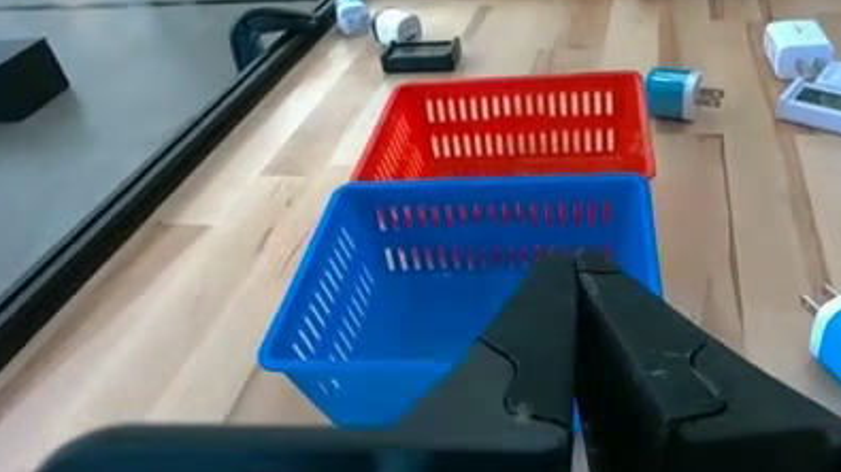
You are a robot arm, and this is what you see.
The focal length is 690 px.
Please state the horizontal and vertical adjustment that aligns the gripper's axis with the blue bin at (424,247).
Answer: You'd move 5.4 centimeters left and 11.0 centimeters down.
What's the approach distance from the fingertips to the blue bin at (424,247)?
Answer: 22.2 centimeters.
